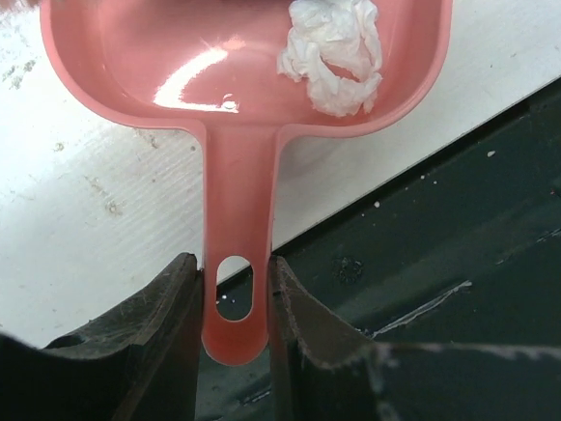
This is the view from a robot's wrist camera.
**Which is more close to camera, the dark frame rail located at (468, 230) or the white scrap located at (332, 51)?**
the white scrap

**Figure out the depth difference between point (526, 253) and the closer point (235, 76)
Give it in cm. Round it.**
6 cm

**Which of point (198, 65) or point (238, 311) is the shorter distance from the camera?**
point (198, 65)

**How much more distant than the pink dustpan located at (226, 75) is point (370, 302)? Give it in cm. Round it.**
6 cm

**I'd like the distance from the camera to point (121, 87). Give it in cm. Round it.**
15 cm

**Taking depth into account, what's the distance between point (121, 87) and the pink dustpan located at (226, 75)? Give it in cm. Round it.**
4 cm

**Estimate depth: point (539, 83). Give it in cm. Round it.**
20 cm

